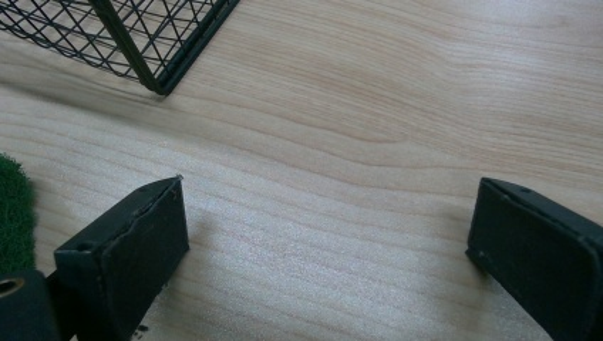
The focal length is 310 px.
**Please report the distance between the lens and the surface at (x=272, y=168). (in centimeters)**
10.9 cm

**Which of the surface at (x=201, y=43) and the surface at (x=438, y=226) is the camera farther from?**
the surface at (x=201, y=43)

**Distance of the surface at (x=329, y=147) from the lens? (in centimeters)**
11.3 cm

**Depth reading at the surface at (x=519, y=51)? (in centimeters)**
13.6 cm

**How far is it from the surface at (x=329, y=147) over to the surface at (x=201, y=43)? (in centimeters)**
7.5 cm

